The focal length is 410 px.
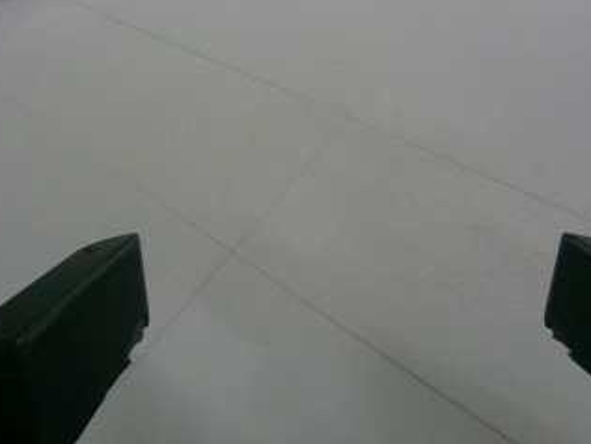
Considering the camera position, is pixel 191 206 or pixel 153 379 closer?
pixel 153 379

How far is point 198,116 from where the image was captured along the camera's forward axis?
0.225m

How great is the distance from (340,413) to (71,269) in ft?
0.339

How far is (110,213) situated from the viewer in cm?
20.0

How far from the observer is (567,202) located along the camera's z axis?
0.550 feet

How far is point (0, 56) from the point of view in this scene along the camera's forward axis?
289mm

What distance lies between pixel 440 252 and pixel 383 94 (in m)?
0.095

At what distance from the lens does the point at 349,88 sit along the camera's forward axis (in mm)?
219

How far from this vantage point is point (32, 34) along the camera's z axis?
0.979ft

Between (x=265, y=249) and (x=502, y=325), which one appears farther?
(x=265, y=249)

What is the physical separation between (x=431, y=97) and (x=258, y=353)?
15.2 centimetres

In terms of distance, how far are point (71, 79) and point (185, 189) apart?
0.132 metres

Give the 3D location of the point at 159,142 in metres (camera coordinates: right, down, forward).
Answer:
(-0.073, -0.043, 0.220)

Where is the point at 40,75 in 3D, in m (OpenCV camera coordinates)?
(-0.168, -0.096, 0.269)

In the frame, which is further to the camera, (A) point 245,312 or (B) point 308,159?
(B) point 308,159

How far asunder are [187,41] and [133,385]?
210mm

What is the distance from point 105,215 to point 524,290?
189mm

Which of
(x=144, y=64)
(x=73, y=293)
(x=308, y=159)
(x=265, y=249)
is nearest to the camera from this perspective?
(x=73, y=293)

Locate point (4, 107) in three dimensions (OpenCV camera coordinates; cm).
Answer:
(-18.3, -7.2, 25.8)

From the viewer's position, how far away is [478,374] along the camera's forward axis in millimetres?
139

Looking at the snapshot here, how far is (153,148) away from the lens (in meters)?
0.218

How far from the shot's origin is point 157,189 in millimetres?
203

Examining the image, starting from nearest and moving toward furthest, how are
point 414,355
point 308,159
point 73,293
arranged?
point 73,293 < point 414,355 < point 308,159
